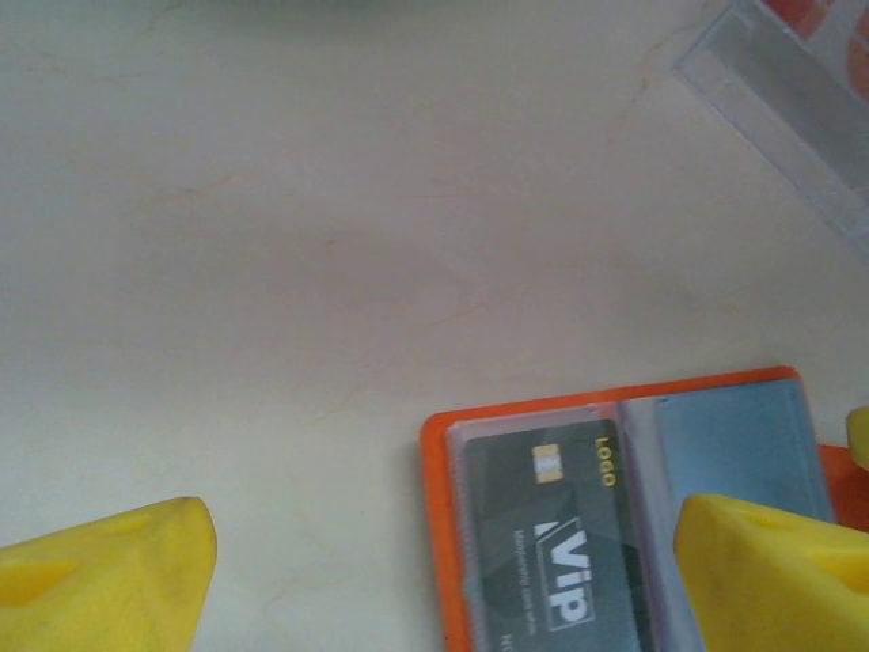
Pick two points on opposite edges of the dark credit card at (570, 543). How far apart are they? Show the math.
Actual size ≈ 5.1 cm
Opposite edges: (479, 557), (635, 534)
Size in the image = sqrt((635 - 479)^2 + (557 - 534)^2) = 158 px
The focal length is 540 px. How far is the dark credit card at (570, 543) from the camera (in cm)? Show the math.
Depth = focal length * actual size / size in the image = 540 * 5.1 / 158 = 17.4 cm
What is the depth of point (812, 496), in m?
0.185
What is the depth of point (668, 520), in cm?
17.5
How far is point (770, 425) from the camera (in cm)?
19.0
